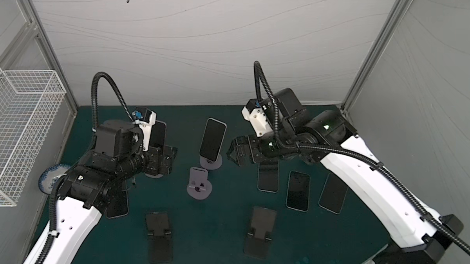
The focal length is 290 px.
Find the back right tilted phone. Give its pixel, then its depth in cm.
(297, 197), 95.6 cm
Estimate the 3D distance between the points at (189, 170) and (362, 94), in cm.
81.3
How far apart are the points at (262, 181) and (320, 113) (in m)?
0.518
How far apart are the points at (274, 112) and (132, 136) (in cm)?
27.4
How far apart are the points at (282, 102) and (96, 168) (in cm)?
36.6
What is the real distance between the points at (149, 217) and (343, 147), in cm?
54.9
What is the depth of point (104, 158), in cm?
52.3
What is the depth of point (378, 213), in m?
0.461
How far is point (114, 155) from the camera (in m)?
0.516
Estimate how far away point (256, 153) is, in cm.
63.2
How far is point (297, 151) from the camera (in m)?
0.504
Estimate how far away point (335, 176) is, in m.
0.499
